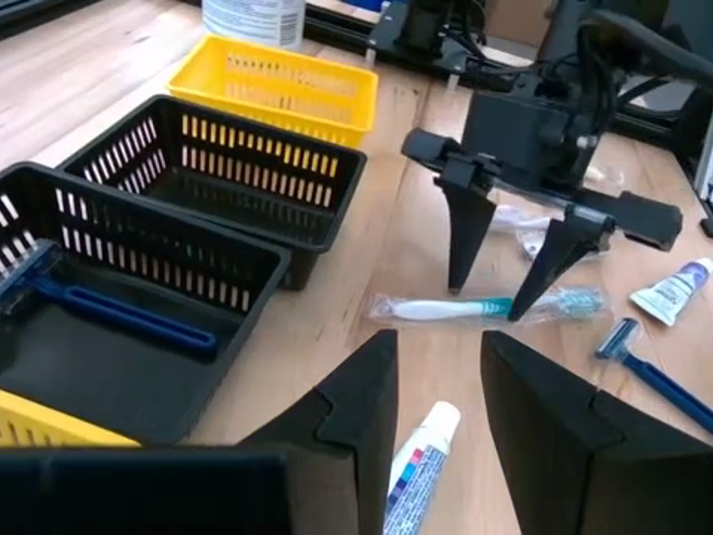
what's the in-plane offset to the yellow basket seen at [300, 94] from the tool tip's line
Reply in plain English.
Answer:
The move is 10.3 cm to the left and 5.8 cm up.
The blue razor seen at [27, 280] is on the left or the right of the end effector? Reply in plain English.
Answer:
Left, I think.
How far in the gripper's pointing direction does the blue razor seen at [27, 280] lie beyond the fingertips? Reply in plain English.
Answer:
Roughly 14.1 cm.
Is the white toothpaste tube seen at [660, 299] at a distance of less than 20 cm from the tips of the gripper fingers? (Y/N)
Answer:
N
